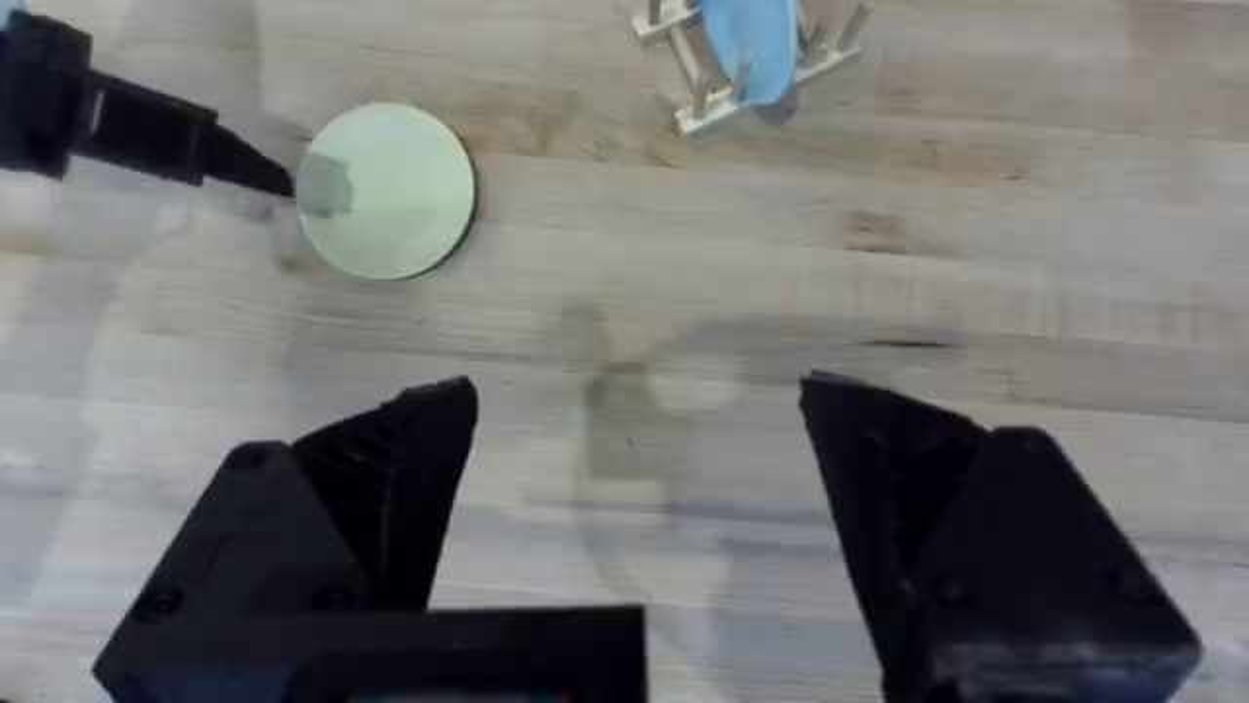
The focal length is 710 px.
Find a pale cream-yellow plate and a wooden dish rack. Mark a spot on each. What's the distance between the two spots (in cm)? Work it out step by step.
Pale cream-yellow plate: pixel (387, 190), depth ≈ 46.7 cm
Wooden dish rack: pixel (701, 116), depth ≈ 45.2 cm
Gap across the image ≈ 20.9 cm
Depth gap = 46.7 − 45.2 = 1.5 cm
Straight-line distance = √(gap across the image² + depth gap²) = √(20.9² + 1.5²) = 21.0 cm
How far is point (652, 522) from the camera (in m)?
0.459
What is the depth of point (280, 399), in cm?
46.4
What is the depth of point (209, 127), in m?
0.343
